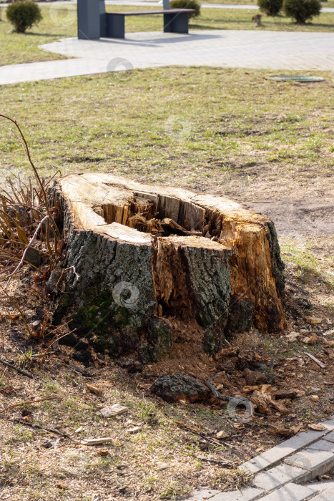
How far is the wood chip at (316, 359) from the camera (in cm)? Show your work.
Edges: (304, 352), (325, 367)
Physical size ≈ 15.7 cm
Size in pixels = √((325 − 304)² + (367 − 352)²) = 26 px
Focal length ≈ 610 px
Depth = focal length × physical size ÷ size in pixels = 610 × 15.7 ÷ 26 = 368.3 cm
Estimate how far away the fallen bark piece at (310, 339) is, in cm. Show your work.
Edges: (302, 341), (318, 337)
Physical size ≈ 10.7 cm
Size in pixels = √((318 − 302)² + (341 − 337)²) = 16 px
Depth = focal length × physical size ÷ size in pixels = 610 × 10.7 ÷ 16 = 407.9 cm
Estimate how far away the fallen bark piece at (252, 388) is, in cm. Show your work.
Edges: (242, 390), (261, 386)
Physical size ≈ 11.3 cm
Size in pixels = √((261 − 242)² + (390 − 386)²) = 19 px
Depth = focal length × physical size ÷ size in pixels = 610 × 11.3 ÷ 19 = 362.8 cm
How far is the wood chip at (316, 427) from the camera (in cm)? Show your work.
Edges: (308, 427), (326, 427)
Physical size ≈ 9.1 cm
Size in pixels = 326 − 308 = 18 px
Depth = focal length × physical size ÷ size in pixels = 610 × 9.1 ÷ 18 = 308.4 cm
